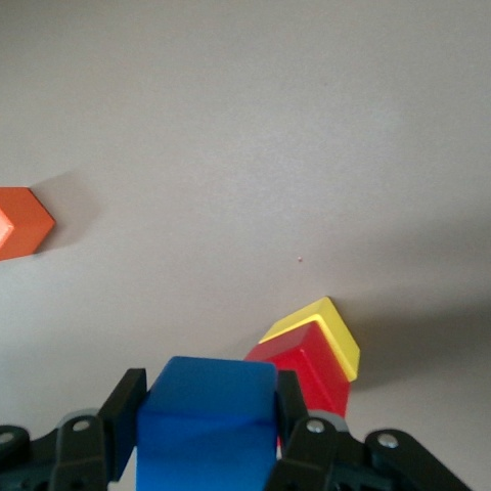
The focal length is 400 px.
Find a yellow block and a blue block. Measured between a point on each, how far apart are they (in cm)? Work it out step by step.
Yellow block: at (322, 312), depth ≈ 27.0 cm
Blue block: at (207, 418), depth ≈ 13.1 cm
Offset in the image plane ≈ 6.9 cm
Depth offset = 27.0 - 13.1 = 13.9 cm
Total distance = √(offset in the image plane² + depth offset²) = √(6.9² + 13.9²) = 15.5 cm
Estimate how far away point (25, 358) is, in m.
0.42
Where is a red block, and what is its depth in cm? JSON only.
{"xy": [302, 350], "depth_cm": 22.0}
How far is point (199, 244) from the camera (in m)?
0.34
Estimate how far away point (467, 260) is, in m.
0.27
